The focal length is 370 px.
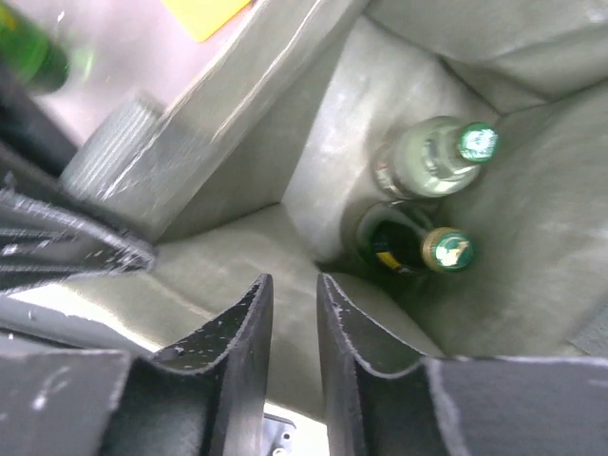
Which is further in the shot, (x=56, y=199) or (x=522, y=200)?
(x=522, y=200)

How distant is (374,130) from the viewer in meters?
0.398

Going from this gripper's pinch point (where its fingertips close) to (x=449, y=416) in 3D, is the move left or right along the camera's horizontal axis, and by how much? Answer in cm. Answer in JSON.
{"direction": "right", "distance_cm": 1.7}

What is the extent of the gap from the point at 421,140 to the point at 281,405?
0.743ft

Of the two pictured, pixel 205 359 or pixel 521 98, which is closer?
pixel 205 359

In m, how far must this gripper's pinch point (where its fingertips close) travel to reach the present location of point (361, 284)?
0.227

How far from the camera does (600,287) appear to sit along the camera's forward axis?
0.168 meters

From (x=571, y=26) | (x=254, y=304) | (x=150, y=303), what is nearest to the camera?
(x=254, y=304)

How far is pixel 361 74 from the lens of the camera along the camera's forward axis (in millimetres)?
390

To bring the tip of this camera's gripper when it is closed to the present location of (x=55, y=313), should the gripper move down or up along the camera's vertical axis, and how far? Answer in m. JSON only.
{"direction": "down", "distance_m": 0.070}

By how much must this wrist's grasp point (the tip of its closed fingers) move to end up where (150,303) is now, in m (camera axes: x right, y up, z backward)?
(-0.059, -0.009, -0.002)

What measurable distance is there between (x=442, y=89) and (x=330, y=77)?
0.397 feet

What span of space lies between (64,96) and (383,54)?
0.337 meters

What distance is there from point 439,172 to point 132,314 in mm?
230

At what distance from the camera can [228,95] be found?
0.148 m

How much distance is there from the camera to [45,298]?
1.310 feet

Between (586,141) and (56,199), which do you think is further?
(586,141)

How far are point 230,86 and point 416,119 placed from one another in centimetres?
30.2

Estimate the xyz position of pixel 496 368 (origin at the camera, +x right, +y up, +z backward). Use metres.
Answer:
(0.017, -0.012, -0.033)

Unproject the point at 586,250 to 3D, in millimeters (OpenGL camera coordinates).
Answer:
(139, -9, -181)

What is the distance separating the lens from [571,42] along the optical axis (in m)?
0.231

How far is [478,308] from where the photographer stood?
0.227 metres

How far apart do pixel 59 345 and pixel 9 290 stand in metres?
0.332

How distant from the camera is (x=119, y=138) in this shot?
0.121m

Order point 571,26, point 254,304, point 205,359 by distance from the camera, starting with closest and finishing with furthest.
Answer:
1. point 205,359
2. point 254,304
3. point 571,26

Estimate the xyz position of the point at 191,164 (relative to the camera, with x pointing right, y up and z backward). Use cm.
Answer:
(-4.7, 2.8, -15.6)

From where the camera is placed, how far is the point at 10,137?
116 mm
